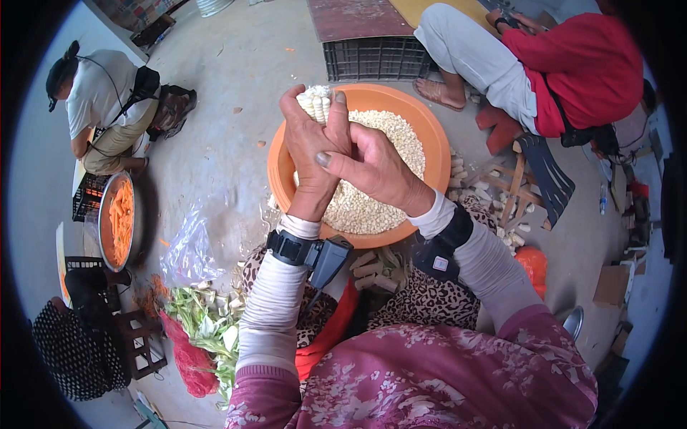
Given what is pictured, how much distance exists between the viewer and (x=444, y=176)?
56.6cm

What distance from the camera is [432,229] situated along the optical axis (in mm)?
250

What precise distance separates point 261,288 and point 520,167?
70.9cm

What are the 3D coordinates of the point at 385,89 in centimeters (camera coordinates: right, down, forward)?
(12.6, -36.8, 60.0)

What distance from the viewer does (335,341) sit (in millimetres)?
341

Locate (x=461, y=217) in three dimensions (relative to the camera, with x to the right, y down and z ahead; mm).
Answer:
(141, 11, 239)

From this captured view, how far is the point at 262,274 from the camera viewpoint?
251 millimetres

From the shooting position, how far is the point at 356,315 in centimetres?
47.5

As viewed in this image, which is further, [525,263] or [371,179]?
[525,263]

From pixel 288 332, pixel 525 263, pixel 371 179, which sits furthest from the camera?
pixel 525 263

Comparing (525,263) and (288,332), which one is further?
(525,263)

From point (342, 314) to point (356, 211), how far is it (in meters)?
0.313

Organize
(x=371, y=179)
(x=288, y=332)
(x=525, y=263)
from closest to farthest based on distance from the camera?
1. (x=371, y=179)
2. (x=288, y=332)
3. (x=525, y=263)

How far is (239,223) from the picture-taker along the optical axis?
2.521 ft

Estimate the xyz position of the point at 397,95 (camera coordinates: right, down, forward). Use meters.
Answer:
(0.161, -0.345, 0.595)

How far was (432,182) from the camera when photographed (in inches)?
24.22

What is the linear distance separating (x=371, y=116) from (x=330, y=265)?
59.6 cm

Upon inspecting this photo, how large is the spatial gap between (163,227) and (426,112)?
1202 mm

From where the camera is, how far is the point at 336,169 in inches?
8.58

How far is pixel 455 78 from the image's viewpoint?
0.618 metres

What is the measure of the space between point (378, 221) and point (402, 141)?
27.6 centimetres

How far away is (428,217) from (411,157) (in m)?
0.476
